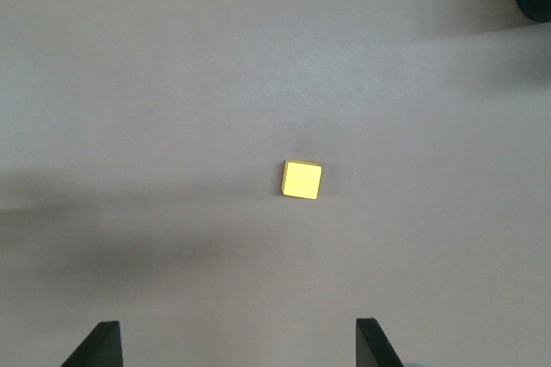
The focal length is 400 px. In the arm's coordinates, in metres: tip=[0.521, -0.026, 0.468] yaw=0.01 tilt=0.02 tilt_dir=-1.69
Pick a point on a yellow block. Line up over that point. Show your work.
Yellow block: at (301, 179)
Where the gripper would land: (256, 180)
Offset right in the image ≈ 0.068 m
Offset up in the image ≈ 0.005 m
Image right, in the arm's axes = (cos(yaw), sin(yaw)) = (cos(0.01), sin(0.01)) = (1.000, 0.010)
Image up, in the arm's axes = (-sin(yaw), cos(yaw)) = (-0.010, 1.000)
Move = offset right × image right + offset up × image up = 0.068 × (1.000, 0.010) + 0.005 × (-0.010, 1.000) = (0.068, 0.006) m
Target = tip + move = (0.521, -0.026) + (0.068, 0.006) = (0.589, -0.020) m
Length of the move = √(0.068² + 0.006²) = 0.068 m
Lined up before the move (within 0.02 m)? 0.068 ≥ 0.02, so no
